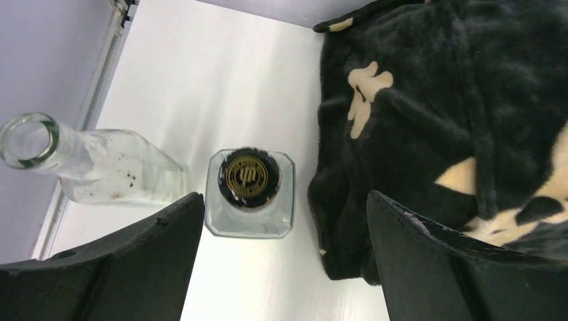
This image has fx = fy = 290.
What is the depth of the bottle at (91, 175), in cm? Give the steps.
True size: about 5.2 cm
Edges: (86, 203), (100, 129)
Size in pixels = sqrt((100 - 86)^2 + (203 - 129)^2) = 75 px
Depth = focal length * true size / size in pixels = 290 * 5.2 / 75 = 20.1 cm
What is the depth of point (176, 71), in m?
0.43
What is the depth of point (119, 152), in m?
0.20
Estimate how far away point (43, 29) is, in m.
0.34
